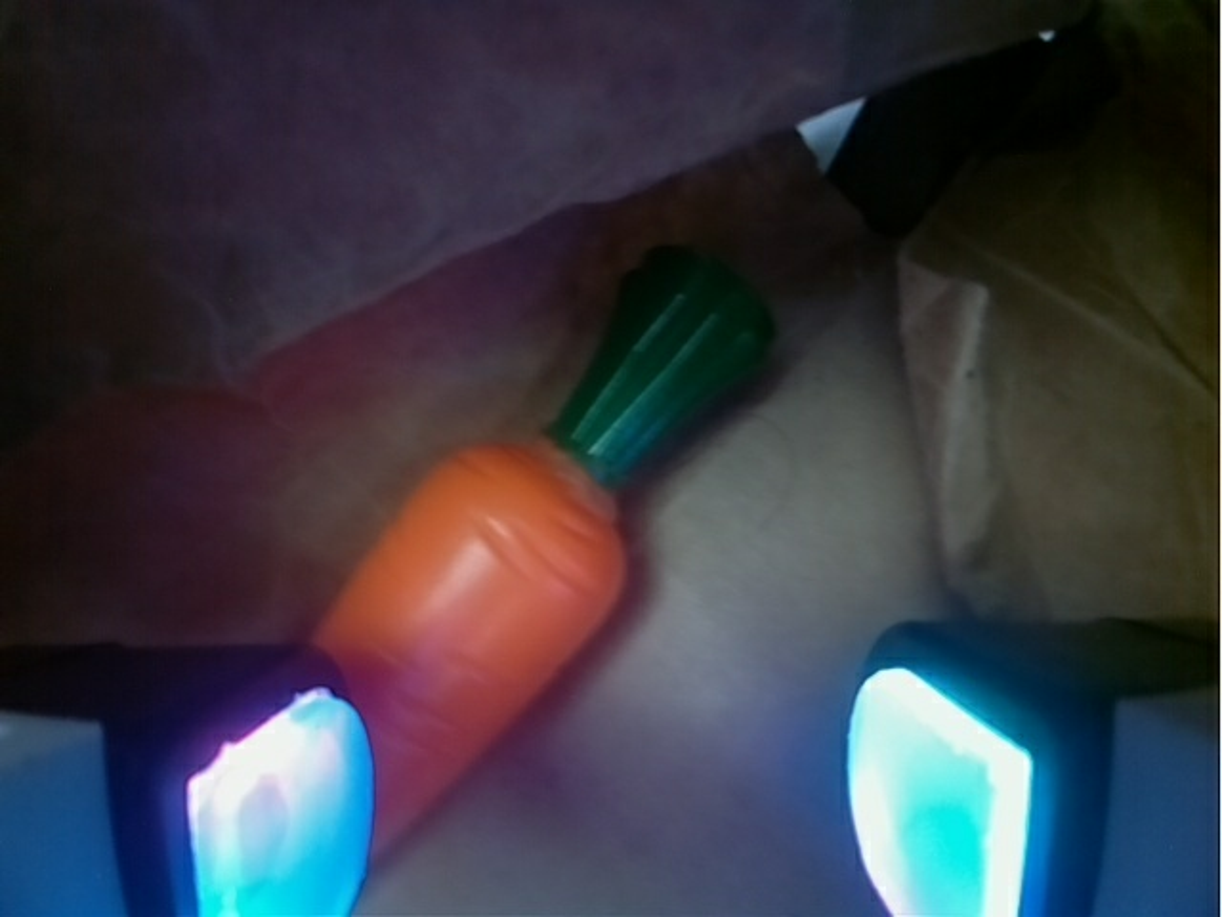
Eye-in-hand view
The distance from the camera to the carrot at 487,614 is 7.5 centimeters.
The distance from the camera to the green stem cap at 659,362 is 8.1 centimeters.
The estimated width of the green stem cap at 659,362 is 1.7 centimeters.
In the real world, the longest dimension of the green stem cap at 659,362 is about 3.1 centimeters.
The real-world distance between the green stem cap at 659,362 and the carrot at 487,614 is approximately 3.8 centimeters.
